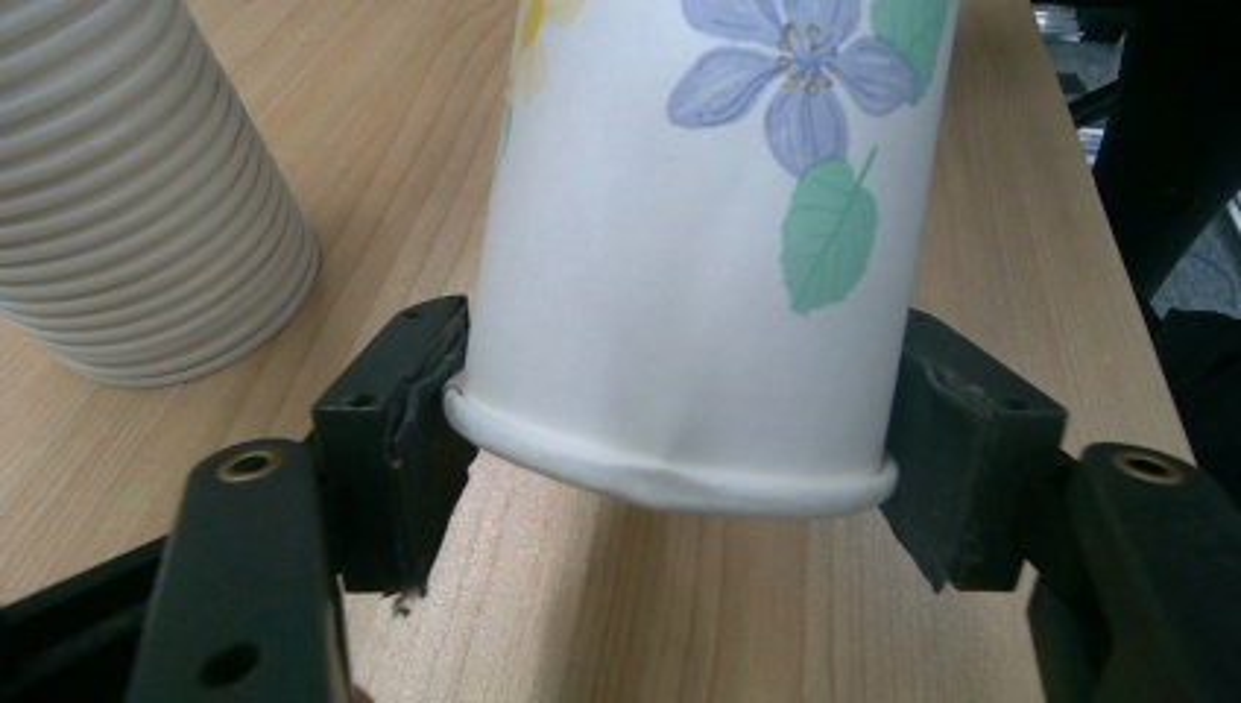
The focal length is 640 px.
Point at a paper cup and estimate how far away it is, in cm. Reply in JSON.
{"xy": [677, 376], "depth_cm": 6.5}
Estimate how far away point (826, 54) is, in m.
0.06
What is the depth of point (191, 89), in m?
0.13
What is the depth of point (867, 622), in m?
0.13
